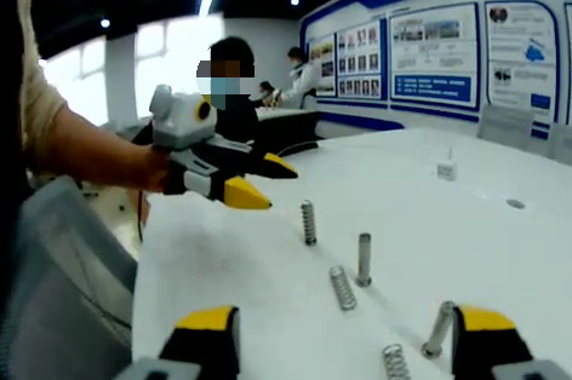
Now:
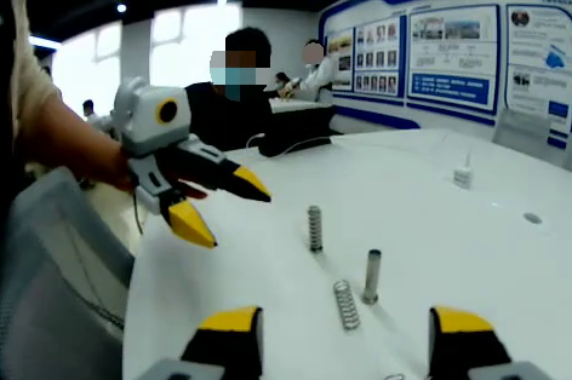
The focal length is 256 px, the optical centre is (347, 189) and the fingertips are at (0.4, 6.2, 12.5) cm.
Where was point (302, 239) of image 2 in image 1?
[296, 233]
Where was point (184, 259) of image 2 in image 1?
[185, 260]
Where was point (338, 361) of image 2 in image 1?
[337, 340]
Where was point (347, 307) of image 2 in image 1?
[343, 290]
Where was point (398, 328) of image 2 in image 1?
[392, 306]
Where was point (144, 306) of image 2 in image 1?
[150, 305]
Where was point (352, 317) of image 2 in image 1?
[349, 298]
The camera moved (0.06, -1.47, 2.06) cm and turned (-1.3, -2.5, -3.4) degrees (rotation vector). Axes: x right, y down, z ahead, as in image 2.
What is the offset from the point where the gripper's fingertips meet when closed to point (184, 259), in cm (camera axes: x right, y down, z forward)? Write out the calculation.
In image 1: (185, 260)
Lens distortion: too large to triangulate
Depth by eye ≈ 26.1 cm
Right of the camera ≈ -20.0 cm
Down from the camera ≈ 8.6 cm
From the fingertips = (right, down, depth) - fingertips = (-20.0, 8.6, 26.1) - (0.4, 6.2, 12.5) = (-20.4, 2.4, 13.6) cm
Is that point where the fingertips would close? no
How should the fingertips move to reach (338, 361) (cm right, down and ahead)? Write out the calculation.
In image 1: (337, 340)
Lens distortion: too large to triangulate
Depth by eye ≈ 16.6 cm
Right of the camera ≈ -0.7 cm
Down from the camera ≈ 13.3 cm
From the fingertips = (right, down, depth) - fingertips = (-0.7, 13.3, 16.6) - (0.4, 6.2, 12.5) = (-1.1, 7.1, 4.1) cm
Is that point where the fingertips would close? no
